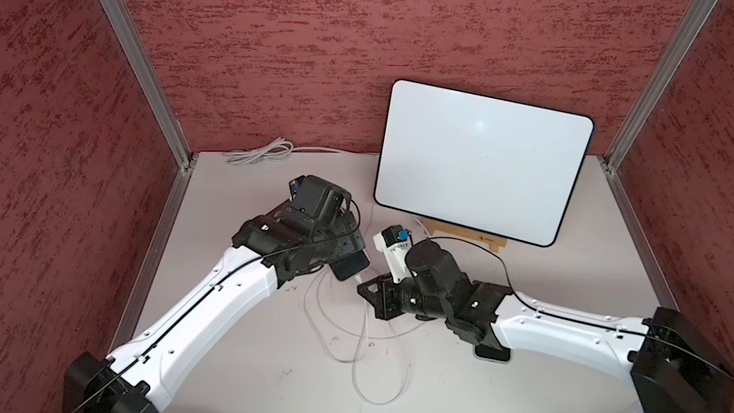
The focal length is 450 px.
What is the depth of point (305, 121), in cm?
118.5
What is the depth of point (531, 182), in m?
0.93
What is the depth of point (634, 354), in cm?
45.8
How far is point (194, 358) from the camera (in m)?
0.46
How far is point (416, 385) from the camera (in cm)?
85.4
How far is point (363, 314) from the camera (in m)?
0.94
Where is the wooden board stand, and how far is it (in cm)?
(494, 244), 102.2 cm
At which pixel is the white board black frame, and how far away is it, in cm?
(492, 165), 91.8 cm
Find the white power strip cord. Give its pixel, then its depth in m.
(279, 146), 1.212 m
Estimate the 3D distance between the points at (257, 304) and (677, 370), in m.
0.47
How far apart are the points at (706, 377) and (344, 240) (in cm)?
48.0
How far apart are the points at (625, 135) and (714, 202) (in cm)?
33.3
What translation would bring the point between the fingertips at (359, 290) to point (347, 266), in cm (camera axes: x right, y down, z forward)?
-2.2, -4.5, -0.5
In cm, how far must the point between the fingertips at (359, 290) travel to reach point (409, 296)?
13.5
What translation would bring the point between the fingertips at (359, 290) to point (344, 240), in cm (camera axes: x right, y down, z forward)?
-2.0, -10.0, -10.1
